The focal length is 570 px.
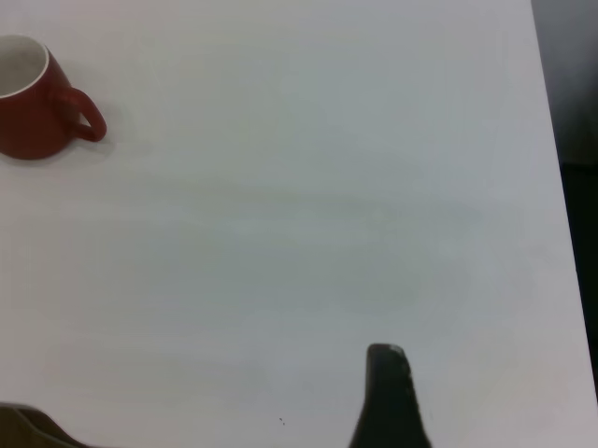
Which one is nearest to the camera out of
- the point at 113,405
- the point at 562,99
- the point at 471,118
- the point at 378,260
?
the point at 113,405

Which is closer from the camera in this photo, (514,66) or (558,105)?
(514,66)

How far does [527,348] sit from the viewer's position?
47.1 centimetres

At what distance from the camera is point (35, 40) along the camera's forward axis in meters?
0.506

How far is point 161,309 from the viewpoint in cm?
48.2

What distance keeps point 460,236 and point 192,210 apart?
0.248 metres

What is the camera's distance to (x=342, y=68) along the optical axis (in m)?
0.618

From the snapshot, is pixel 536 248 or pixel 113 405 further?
pixel 536 248

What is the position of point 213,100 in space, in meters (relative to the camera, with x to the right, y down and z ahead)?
(-0.084, -0.134, 0.594)

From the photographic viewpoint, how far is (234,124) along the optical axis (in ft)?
1.900

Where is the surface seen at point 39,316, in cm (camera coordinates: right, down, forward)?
(-21.2, 7.4, 47.8)

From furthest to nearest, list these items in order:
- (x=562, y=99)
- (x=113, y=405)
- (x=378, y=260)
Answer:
1. (x=562, y=99)
2. (x=378, y=260)
3. (x=113, y=405)

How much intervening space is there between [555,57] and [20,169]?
2.614 ft

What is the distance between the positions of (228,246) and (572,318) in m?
0.301

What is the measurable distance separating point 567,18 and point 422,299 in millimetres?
586

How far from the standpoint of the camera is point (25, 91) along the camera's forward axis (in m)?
0.481

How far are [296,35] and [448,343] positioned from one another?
37.6cm

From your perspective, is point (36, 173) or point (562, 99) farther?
point (562, 99)

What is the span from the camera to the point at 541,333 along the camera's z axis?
1.563 ft

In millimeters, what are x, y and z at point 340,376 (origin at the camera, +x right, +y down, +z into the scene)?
(37, 119, 457)

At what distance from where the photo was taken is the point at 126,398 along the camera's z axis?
44.8cm

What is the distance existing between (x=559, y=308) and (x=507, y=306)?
1.70 inches

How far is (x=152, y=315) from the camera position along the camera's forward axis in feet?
1.573
